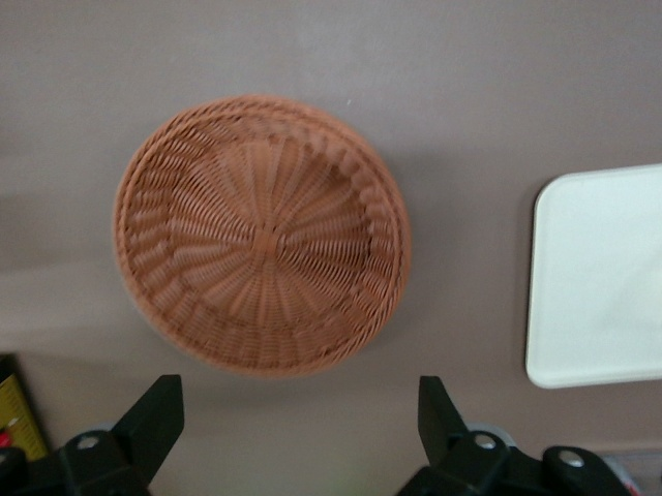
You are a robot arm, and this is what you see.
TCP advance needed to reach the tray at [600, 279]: 29.1 cm.
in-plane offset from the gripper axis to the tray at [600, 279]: 32.0 cm to the right, 2.6 cm down.
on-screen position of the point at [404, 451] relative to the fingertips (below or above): Below.
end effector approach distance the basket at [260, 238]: 28.0 cm.
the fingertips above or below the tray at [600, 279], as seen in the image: Below.
